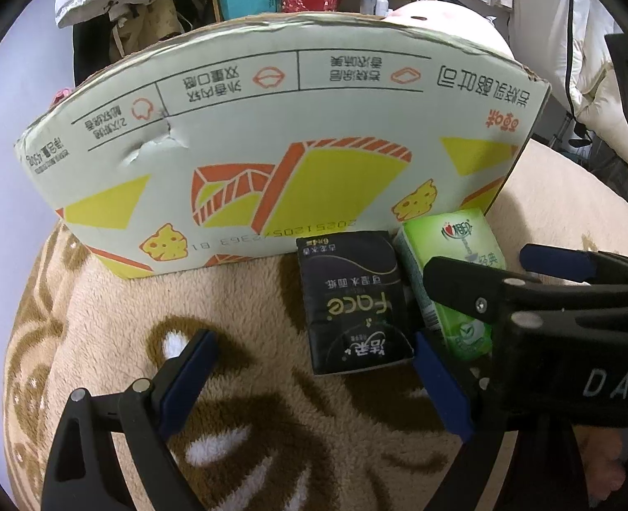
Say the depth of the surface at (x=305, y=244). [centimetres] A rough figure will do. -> Approx. 12 centimetres
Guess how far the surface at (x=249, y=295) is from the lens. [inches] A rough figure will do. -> Approx. 5 inches
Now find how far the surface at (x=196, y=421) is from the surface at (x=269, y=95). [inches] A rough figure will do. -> Approx. 6 inches
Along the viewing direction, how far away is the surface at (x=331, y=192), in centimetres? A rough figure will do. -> Approx. 11 centimetres
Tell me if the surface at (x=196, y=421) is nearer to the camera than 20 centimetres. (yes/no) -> Yes
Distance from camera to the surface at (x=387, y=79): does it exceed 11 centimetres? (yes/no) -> No
